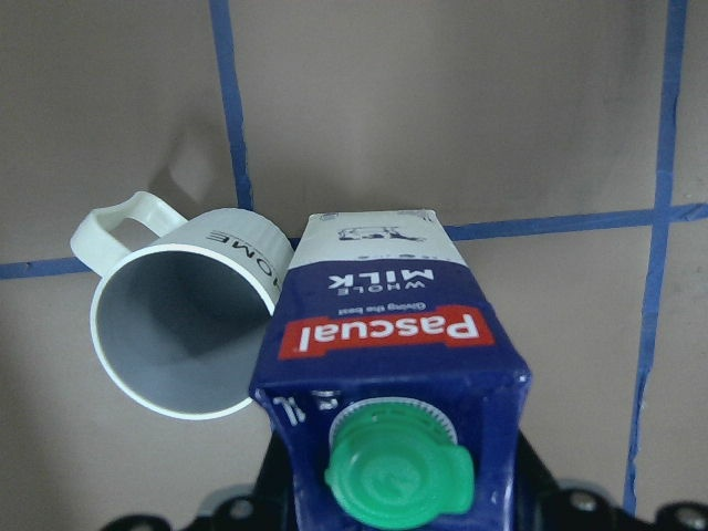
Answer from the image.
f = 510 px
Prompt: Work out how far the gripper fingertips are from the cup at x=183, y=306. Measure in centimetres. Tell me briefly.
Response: Distance from the fingertips to the cup at x=183, y=306: 18.5 centimeters.

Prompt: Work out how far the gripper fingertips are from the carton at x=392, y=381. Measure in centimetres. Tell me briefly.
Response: Distance from the fingertips to the carton at x=392, y=381: 5.5 centimeters.

